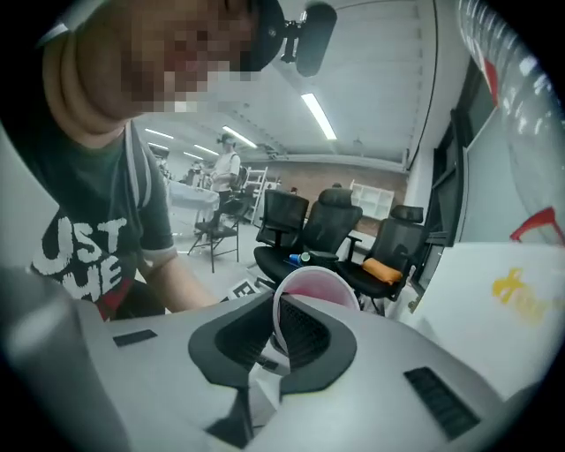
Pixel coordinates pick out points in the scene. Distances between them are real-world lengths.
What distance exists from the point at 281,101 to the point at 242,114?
4.072 feet

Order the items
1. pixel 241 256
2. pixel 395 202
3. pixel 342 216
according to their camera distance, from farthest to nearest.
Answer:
pixel 395 202 → pixel 241 256 → pixel 342 216

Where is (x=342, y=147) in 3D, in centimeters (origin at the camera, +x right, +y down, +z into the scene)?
(159.6, -207.6, 305.0)

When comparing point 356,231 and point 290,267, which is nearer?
point 290,267

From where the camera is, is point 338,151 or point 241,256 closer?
point 241,256

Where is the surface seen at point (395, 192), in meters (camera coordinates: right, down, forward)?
(2.709, -0.792, 2.541)

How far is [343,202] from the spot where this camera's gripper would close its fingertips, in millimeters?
1128

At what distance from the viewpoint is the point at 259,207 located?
14.212 ft

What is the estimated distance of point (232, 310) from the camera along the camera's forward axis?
0.08 metres

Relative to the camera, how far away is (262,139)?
11.508ft

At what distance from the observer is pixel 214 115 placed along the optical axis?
2.72 meters

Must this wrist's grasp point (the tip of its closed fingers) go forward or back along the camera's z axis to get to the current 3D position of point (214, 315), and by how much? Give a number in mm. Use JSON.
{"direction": "back", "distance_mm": 40}

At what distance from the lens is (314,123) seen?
8.081ft

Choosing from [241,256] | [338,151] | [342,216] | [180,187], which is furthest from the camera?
[338,151]

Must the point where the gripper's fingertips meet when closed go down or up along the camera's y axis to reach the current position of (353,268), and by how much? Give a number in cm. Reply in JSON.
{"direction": "down", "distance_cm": 33.0}

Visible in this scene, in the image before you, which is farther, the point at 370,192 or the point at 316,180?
the point at 316,180

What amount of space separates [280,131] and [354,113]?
2.01 m

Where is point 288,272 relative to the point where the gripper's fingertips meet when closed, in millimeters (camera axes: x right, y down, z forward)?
(47, 234, 695)

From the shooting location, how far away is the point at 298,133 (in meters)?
3.07

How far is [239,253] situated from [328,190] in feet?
5.02

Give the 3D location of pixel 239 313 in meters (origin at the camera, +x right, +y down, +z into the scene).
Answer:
(-0.027, 0.056, 0.074)

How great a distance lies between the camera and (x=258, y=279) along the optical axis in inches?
50.60

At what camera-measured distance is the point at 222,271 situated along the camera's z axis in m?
1.38

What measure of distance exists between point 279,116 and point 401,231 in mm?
3220

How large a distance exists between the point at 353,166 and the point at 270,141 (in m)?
2.55

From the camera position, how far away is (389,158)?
2597 mm

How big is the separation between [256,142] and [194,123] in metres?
2.17
